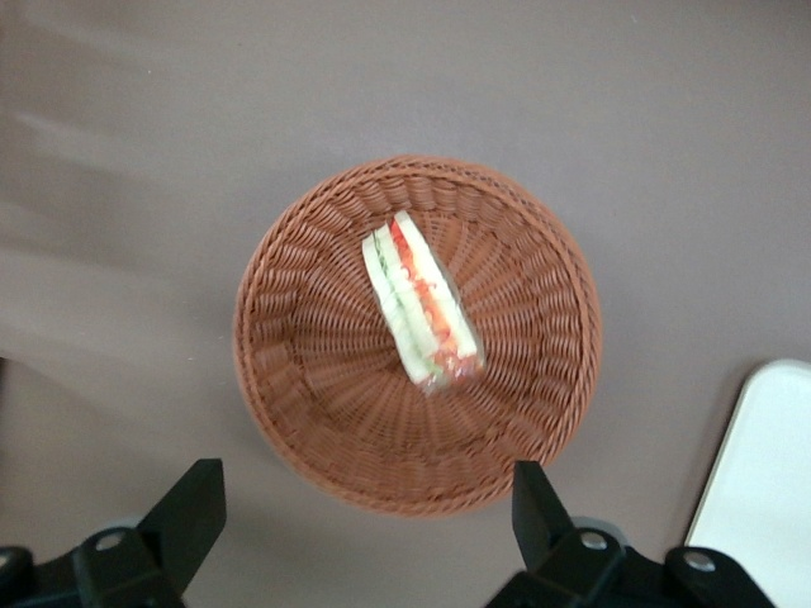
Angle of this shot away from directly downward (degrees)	7
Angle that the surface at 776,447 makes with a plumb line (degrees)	90
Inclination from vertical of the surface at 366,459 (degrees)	40
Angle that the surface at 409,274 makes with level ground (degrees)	49
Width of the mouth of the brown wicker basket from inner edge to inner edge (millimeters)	275
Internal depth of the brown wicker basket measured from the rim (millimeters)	47
